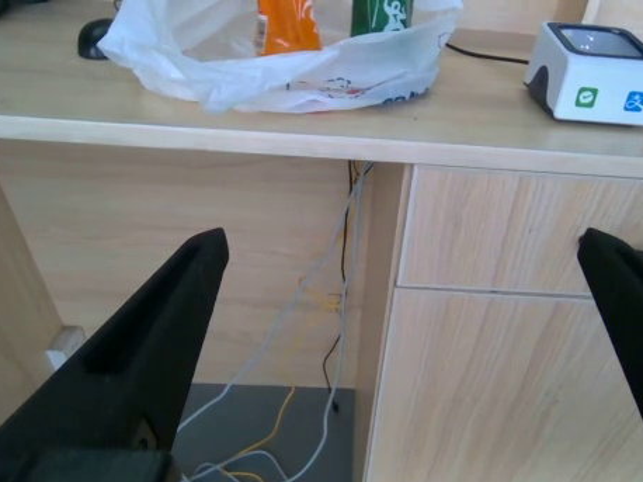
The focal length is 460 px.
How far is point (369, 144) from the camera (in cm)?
35.7
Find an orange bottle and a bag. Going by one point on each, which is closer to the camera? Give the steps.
Orange bottle: at (287, 34), depth ≈ 44.6 cm
Bag: at (187, 62), depth ≈ 31.3 cm
Depths: 31.3 < 44.6
Closer: bag
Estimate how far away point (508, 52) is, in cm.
64.5
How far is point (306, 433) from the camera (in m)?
1.182
